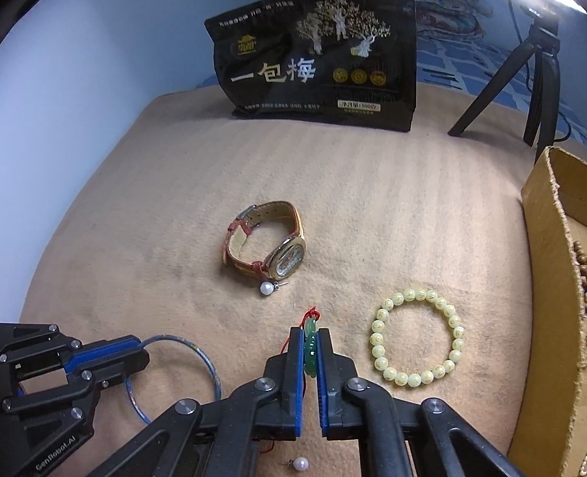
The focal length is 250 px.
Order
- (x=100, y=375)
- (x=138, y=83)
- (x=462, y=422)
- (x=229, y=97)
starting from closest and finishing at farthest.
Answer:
(x=462, y=422), (x=100, y=375), (x=229, y=97), (x=138, y=83)

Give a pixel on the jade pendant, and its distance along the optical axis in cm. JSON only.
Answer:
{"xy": [311, 346], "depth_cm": 11.0}

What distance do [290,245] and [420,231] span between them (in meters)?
0.095

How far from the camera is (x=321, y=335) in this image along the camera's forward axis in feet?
0.360

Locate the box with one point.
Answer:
(550,270)

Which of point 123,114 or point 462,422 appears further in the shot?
point 123,114

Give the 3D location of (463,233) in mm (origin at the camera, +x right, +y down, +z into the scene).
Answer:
(127, -8, 160)

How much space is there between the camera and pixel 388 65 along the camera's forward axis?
0.643 feet

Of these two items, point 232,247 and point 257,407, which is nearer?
point 257,407

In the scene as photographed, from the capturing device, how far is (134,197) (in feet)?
0.901

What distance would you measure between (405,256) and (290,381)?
0.392 feet

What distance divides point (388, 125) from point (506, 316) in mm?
216

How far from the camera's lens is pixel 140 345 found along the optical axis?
0.136 metres

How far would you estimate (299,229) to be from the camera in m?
0.170

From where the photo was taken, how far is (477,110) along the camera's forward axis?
0.192 m

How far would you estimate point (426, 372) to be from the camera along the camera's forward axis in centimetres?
11.3

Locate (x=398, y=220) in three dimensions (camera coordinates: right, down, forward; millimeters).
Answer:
(78, -15, 178)

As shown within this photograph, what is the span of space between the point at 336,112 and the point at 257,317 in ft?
0.752

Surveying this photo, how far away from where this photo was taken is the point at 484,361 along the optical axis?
108mm
